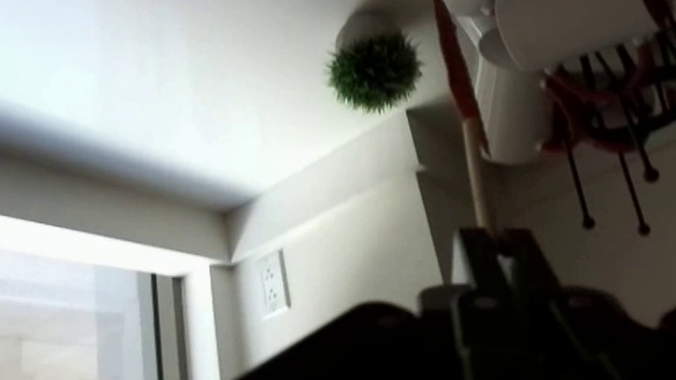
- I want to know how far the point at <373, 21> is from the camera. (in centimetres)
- Approximately 88.1 centimetres.
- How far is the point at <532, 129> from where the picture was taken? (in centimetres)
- The depth is 67.1 centimetres.
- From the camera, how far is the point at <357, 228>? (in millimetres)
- It's roughly 1114 millimetres from the lens.
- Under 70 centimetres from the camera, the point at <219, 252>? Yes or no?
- no
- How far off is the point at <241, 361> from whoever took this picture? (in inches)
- 48.3 inches.
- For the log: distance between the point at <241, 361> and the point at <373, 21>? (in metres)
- They're about 0.665 metres apart.
